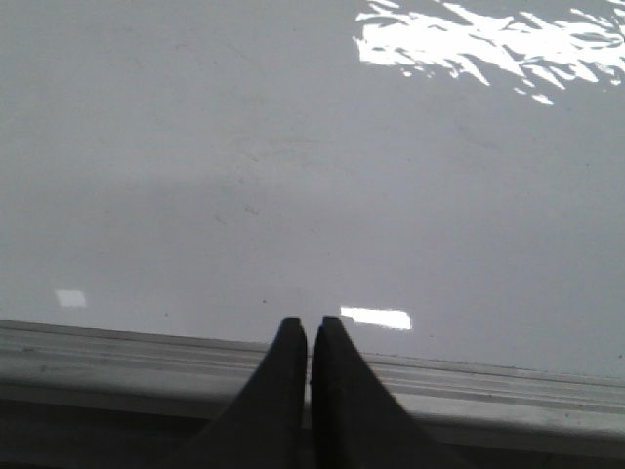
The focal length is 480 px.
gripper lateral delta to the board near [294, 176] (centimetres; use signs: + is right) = -0.6
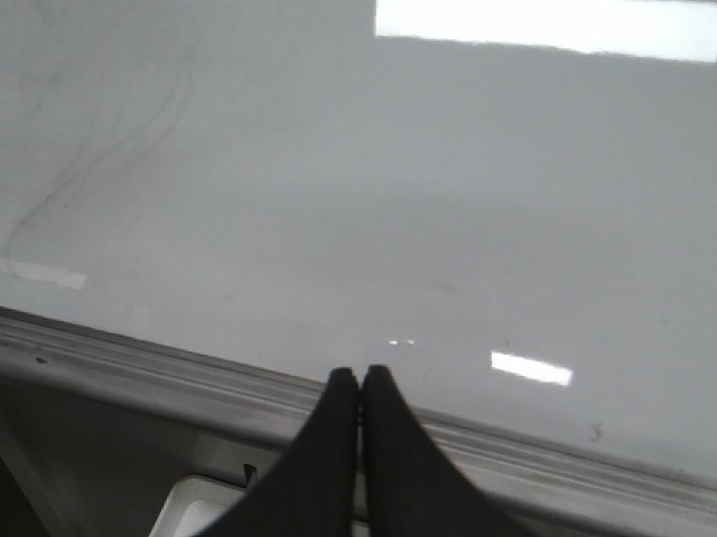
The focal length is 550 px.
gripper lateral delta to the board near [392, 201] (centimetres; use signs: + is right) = 1.0
